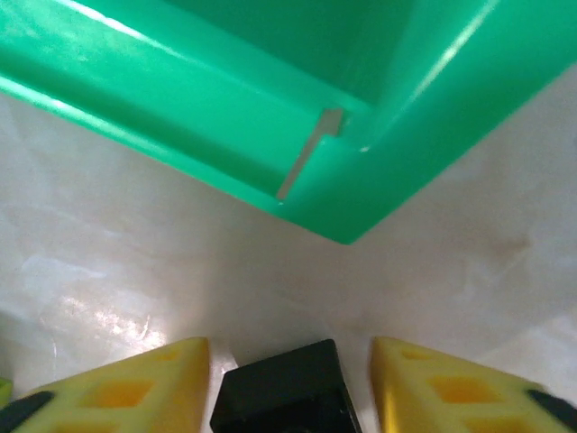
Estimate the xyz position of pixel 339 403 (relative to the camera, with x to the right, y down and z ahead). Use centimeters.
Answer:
(1.1, 4.0, 7.7)

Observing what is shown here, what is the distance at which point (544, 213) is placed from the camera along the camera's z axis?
94 millimetres

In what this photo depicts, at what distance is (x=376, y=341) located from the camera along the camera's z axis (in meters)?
0.089

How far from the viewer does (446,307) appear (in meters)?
0.099

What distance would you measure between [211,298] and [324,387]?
39 millimetres

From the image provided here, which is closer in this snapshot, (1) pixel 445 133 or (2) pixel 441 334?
(1) pixel 445 133

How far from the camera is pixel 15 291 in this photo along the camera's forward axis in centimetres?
9.9

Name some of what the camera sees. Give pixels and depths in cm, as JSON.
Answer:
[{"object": "black brick", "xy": [284, 397], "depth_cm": 7.9}]

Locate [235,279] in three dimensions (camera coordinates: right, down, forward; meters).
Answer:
(-0.015, 0.016, 0.098)

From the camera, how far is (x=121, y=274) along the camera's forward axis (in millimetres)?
98

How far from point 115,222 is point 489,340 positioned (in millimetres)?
110

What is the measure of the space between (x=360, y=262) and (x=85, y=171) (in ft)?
0.252

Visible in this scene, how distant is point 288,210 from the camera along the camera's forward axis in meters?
0.060

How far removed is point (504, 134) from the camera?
0.295 ft

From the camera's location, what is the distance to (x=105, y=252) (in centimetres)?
9.7

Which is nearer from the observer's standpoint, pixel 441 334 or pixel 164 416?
pixel 164 416

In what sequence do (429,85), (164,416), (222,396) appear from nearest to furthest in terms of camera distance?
(429,85) → (164,416) → (222,396)

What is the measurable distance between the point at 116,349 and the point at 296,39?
9.7 centimetres
